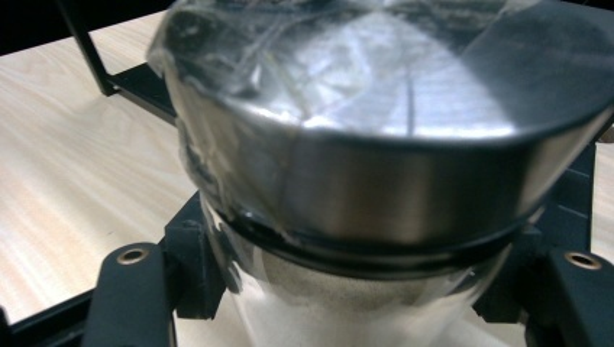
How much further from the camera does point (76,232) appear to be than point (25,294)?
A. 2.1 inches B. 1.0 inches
B
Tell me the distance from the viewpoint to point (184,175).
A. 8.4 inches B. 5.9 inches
A
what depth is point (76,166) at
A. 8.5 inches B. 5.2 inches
A
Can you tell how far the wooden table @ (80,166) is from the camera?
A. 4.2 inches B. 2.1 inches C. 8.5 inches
C
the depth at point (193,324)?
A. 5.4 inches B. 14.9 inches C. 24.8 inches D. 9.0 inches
A
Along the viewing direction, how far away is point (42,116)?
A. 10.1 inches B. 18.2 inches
A
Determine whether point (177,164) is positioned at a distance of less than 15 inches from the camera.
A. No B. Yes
B
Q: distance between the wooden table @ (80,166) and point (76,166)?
0.1 inches.
